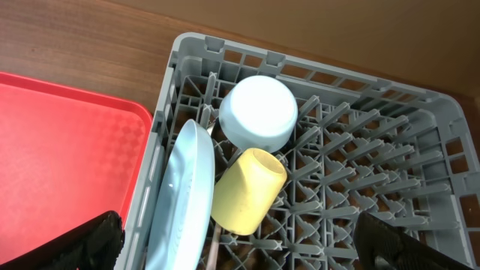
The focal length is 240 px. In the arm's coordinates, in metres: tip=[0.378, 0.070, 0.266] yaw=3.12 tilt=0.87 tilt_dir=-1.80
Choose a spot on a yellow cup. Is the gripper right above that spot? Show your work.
Yellow cup: pixel (249, 186)
Spot straight below the gripper: (206, 232)
Offset right in the image ≈ 0.051 m
Offset up in the image ≈ 0.049 m
Image right, in the arm's axes = (cos(yaw), sin(yaw)) = (cos(3.12), sin(3.12)) = (-1.000, 0.022)
Image up, in the arm's axes = (-sin(yaw), cos(yaw)) = (-0.022, -1.000)
Move = offset right × image right + offset up × image up = 0.051 × (-1.000, 0.022) + 0.049 × (-0.022, -1.000) = (-0.052, -0.048) m
Goal = tip + move = (0.378, 0.070) + (-0.052, -0.048) = (0.326, 0.022) m
Length of the move = √((-0.052)² + (-0.048)²) = 0.071 m
Lined up (within 0.02 m)? 0.071 ≥ 0.02, so no
